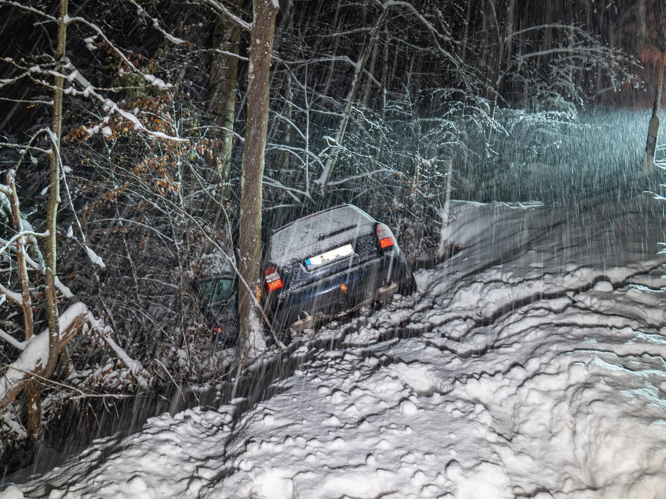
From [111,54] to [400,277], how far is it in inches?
178

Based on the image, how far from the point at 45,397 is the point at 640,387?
606cm

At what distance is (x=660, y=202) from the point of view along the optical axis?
7.09 meters

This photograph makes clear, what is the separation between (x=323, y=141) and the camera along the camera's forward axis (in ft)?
42.8

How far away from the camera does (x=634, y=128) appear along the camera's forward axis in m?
22.3

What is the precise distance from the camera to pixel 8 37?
8.08 metres

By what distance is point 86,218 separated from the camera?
18.4ft

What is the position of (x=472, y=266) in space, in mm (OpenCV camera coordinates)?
(2266, 278, 6567)

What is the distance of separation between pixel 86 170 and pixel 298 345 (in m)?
5.68

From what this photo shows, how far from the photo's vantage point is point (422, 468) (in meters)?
2.65

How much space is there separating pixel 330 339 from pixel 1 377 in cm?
341

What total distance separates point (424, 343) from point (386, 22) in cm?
778

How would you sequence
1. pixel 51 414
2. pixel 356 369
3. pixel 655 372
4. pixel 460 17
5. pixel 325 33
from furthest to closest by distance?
pixel 460 17 → pixel 325 33 → pixel 51 414 → pixel 356 369 → pixel 655 372

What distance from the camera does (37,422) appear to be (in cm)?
436

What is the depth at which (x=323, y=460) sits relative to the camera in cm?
272

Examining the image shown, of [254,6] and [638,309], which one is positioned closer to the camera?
[638,309]

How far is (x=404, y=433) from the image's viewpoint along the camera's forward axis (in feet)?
9.72

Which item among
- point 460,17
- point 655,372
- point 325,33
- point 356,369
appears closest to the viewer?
point 655,372

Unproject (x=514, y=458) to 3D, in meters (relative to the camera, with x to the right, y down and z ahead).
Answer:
(1.27, 1.47, 2.83)

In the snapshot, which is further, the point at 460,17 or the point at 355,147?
the point at 460,17

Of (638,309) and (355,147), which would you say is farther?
(355,147)

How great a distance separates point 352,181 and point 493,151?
5086 millimetres

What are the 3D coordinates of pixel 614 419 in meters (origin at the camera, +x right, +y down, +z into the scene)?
(1.88, 1.14, 2.68)
